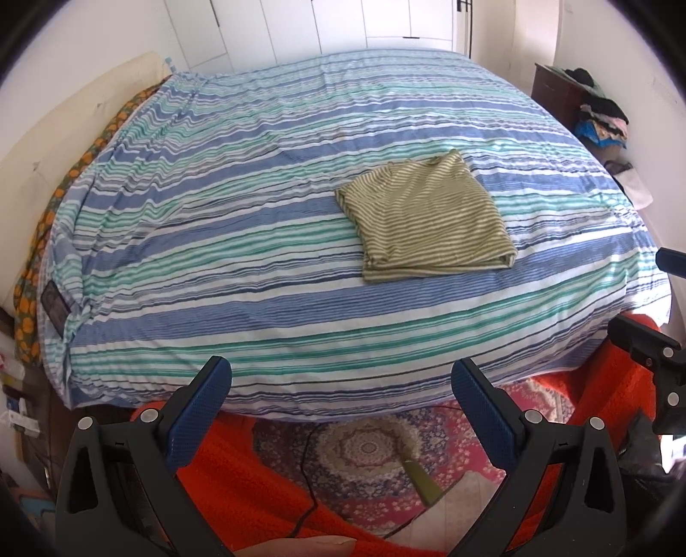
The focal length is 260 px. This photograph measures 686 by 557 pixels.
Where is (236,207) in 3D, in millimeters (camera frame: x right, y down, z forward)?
(-210, -155, 493)

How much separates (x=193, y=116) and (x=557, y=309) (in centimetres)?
129.0

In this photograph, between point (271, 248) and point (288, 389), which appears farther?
point (271, 248)

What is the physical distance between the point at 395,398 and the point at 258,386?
0.175 metres

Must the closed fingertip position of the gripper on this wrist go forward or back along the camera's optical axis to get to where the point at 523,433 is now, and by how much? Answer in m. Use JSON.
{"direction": "back", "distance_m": 0.076}

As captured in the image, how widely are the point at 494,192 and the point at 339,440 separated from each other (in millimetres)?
735

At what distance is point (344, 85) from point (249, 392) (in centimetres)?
99.8

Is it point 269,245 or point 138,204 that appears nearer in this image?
point 269,245

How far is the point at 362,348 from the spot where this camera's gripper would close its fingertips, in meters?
0.192

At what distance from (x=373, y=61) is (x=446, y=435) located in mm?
1564

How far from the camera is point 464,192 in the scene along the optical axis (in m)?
0.388

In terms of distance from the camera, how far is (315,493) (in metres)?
0.587

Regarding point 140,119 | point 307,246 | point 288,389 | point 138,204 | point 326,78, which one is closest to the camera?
point 288,389

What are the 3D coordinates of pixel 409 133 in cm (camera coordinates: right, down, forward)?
(16.6, -35.7, 54.2)

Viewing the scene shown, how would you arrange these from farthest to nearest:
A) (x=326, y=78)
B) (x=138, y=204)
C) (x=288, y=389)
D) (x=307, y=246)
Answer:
(x=326, y=78) → (x=138, y=204) → (x=307, y=246) → (x=288, y=389)

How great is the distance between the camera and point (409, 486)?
56.8 cm

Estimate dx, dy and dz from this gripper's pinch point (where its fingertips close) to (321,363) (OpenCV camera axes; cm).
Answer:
(-2.3, 6.5, 18.6)

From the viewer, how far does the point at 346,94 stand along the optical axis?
0.725 metres

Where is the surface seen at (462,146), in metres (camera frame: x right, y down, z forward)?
(0.280, -0.314, 0.499)

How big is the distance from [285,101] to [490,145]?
70.8 centimetres

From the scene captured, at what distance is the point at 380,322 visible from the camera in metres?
0.326

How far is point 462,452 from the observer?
0.594 meters

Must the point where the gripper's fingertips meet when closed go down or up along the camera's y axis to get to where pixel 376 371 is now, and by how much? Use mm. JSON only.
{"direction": "down", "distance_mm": 70}

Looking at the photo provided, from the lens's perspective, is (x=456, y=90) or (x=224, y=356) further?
(x=456, y=90)

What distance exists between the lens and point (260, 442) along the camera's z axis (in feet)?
2.223

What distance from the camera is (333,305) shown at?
1.139ft

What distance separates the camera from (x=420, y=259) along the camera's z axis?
0.350 m
